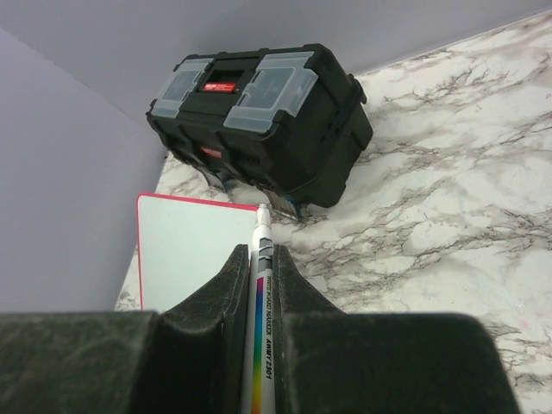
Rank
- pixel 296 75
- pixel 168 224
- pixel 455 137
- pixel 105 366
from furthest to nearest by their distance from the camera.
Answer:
pixel 168 224 > pixel 455 137 > pixel 296 75 > pixel 105 366

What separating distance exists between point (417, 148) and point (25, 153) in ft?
2.67

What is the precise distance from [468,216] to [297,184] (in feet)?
0.81

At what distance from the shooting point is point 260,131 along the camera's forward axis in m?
0.47

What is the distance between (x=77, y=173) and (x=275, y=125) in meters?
0.62

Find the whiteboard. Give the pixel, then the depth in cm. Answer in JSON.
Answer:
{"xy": [190, 250], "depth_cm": 56.3}

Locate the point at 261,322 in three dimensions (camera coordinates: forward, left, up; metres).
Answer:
(0.108, 0.005, -0.036)

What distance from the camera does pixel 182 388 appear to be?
0.05 m

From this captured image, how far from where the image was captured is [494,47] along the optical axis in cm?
56.6

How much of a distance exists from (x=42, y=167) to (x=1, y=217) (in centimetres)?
13.9

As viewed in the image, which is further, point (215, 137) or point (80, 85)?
point (80, 85)

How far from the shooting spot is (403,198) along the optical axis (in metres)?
0.53

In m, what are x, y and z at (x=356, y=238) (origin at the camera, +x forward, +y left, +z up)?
(0.549, -0.127, -0.048)

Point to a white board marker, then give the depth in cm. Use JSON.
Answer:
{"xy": [261, 293], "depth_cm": 11.9}

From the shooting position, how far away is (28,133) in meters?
0.75

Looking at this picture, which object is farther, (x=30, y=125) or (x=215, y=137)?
(x=30, y=125)

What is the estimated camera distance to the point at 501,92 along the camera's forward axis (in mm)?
523

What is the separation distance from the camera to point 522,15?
560mm

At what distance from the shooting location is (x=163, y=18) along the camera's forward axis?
0.68 m
